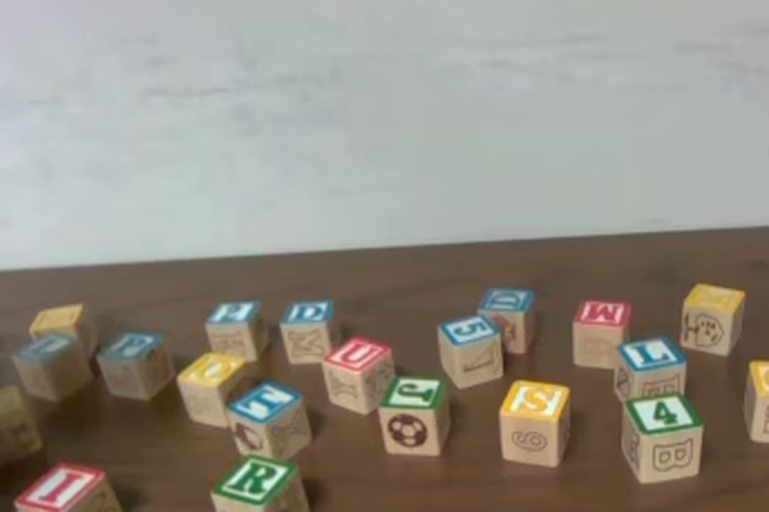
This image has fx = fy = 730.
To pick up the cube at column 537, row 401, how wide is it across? 3.4 cm.
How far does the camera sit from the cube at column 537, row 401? 36.3 cm.
